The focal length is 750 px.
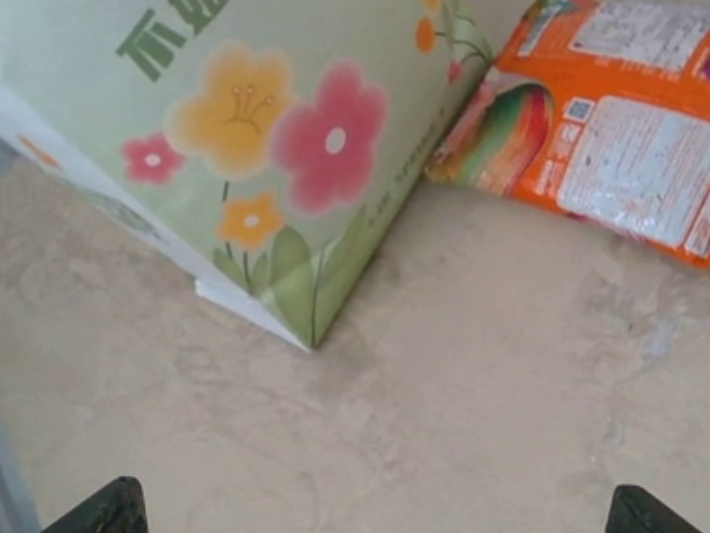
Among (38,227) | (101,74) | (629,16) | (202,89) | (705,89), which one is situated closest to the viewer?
(101,74)

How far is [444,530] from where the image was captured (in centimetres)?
32.3

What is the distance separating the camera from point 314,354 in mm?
403

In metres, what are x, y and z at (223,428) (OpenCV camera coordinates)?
(-0.072, 0.089, 0.410)

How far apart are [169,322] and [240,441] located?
0.351 ft

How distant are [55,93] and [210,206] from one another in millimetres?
77

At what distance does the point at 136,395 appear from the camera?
45.5cm

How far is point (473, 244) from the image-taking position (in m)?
0.39

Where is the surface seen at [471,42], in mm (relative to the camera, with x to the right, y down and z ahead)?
(63, -120, 398)

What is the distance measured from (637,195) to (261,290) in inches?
6.98

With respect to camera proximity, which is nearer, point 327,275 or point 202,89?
point 202,89

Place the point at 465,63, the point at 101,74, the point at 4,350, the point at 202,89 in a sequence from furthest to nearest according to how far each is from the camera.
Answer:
the point at 4,350, the point at 465,63, the point at 202,89, the point at 101,74

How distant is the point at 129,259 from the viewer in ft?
1.70

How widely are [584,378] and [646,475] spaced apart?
49 millimetres

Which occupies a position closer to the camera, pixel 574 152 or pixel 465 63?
pixel 574 152

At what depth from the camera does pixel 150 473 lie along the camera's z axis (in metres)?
0.42

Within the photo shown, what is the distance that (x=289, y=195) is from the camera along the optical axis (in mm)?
328

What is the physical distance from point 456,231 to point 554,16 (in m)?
0.13

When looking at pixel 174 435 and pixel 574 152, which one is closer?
pixel 574 152

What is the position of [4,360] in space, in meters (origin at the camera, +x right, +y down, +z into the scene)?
(-0.252, 0.067, 0.538)

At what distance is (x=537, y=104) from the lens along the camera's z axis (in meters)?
0.37

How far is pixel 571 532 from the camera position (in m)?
0.30
